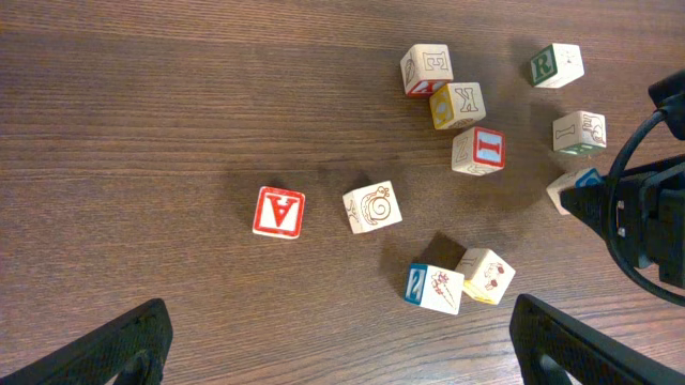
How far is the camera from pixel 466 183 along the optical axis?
0.303m

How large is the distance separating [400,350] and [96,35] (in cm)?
32.0

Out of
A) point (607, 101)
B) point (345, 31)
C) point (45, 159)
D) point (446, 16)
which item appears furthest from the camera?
point (607, 101)

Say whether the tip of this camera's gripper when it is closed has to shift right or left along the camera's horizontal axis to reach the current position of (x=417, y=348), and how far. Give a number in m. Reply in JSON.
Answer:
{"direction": "right", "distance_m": 0.059}

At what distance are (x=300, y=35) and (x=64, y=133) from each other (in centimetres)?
18.4

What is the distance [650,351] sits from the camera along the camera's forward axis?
326 mm

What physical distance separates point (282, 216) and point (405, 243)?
0.350 ft

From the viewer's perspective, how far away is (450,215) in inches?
11.57

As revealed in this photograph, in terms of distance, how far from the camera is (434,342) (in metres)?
0.273

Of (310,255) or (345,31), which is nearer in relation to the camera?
(310,255)

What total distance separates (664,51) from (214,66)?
1.622 ft

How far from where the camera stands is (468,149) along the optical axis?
0.279 m

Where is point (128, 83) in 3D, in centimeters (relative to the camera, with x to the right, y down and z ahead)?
(-15.2, -7.8, 24.5)

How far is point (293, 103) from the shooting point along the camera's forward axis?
27.4cm

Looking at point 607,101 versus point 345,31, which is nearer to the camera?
point 345,31

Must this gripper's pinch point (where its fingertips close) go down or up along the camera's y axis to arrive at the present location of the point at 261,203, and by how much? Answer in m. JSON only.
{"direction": "up", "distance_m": 0.027}

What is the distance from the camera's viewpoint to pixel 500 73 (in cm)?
33.2

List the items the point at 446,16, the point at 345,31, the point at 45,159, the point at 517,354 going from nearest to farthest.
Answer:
1. the point at 517,354
2. the point at 45,159
3. the point at 345,31
4. the point at 446,16

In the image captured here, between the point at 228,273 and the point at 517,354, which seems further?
the point at 228,273

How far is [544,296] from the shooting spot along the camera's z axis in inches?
12.02

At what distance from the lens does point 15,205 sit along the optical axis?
216 millimetres

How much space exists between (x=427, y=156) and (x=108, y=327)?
26.2 cm

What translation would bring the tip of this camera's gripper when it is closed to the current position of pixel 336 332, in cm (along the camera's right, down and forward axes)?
(-0.4, 6.8, 15.9)

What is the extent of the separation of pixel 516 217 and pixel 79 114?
1.153ft

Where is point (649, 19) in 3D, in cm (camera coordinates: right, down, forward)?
(35.7, -20.3, 40.2)

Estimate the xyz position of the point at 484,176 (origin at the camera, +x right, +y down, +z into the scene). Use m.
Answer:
(0.126, -0.015, 0.309)

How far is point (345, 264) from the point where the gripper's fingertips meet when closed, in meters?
0.170
